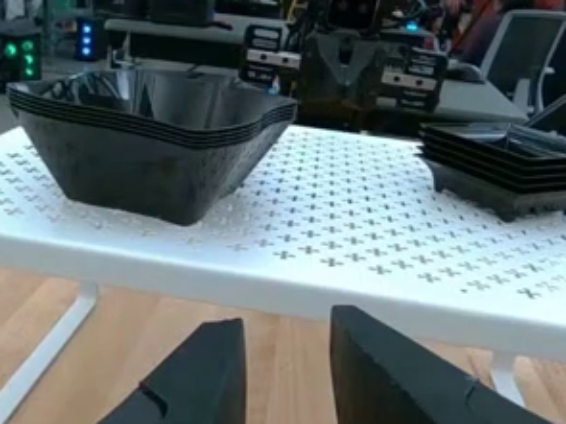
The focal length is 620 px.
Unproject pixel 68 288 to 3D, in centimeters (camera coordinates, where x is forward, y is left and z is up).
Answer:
(47.7, 17.0, -6.1)

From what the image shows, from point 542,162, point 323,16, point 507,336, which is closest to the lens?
point 507,336

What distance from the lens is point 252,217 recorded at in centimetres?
27.6

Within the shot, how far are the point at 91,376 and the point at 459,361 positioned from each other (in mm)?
256

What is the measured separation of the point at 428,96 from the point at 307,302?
40.7 cm

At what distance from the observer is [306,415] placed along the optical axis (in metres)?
0.382

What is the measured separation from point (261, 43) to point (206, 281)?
0.393 metres

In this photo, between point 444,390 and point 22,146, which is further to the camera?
point 22,146

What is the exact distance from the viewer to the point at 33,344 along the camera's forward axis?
15.95 inches

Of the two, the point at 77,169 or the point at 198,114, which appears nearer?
the point at 77,169

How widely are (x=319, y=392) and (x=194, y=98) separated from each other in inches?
8.01

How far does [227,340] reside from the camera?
9.0 centimetres

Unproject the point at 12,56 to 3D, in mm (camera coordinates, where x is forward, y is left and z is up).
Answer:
(4439, 2009, 1154)

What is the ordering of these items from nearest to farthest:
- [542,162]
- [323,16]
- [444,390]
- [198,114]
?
1. [444,390]
2. [542,162]
3. [198,114]
4. [323,16]

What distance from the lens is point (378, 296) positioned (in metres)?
0.231

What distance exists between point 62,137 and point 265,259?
3.97 inches

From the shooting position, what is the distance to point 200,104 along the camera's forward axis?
373mm

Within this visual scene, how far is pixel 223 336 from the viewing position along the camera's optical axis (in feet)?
0.301

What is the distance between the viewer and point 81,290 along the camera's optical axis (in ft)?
1.525

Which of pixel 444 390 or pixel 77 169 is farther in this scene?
pixel 77 169

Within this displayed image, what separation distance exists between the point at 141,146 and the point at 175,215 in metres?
0.034

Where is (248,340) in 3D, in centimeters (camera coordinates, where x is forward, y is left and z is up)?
(44.9, 2.6, -9.3)

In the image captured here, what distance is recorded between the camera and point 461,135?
0.315 meters
